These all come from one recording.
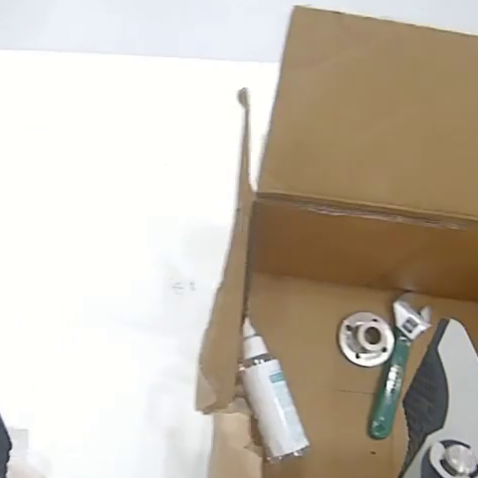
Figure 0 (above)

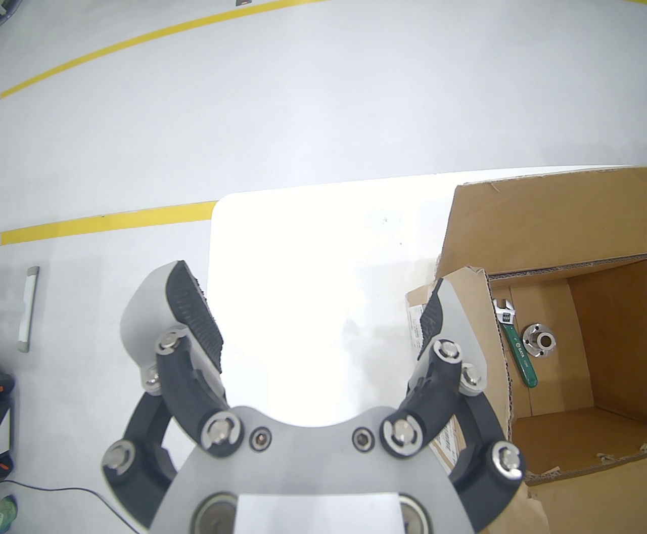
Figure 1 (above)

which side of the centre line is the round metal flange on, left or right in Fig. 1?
right
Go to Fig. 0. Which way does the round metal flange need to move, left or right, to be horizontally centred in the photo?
left
